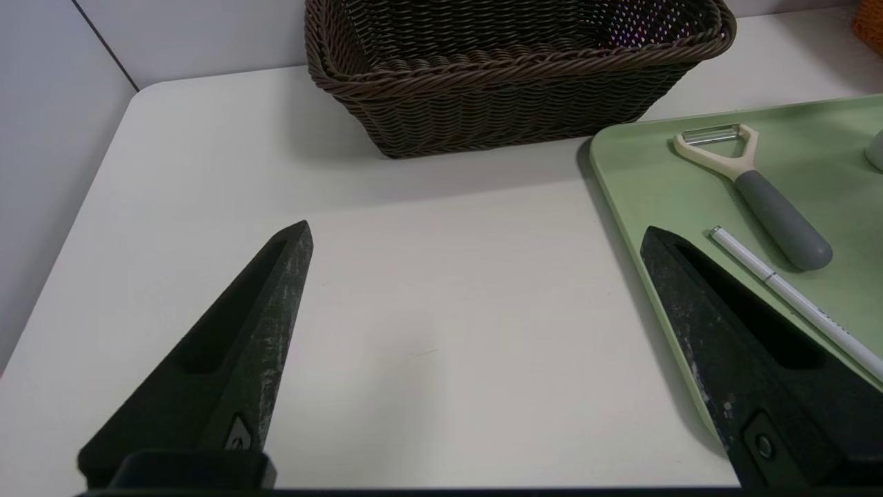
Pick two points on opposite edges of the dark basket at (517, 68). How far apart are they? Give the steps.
True size ≈ 26.5 cm
Edge pixels: (312, 79), (679, 79)
Apparent size = 679 − 312 = 367 px
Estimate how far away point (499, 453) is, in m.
0.245
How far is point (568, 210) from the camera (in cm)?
34.2
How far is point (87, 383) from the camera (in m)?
0.281
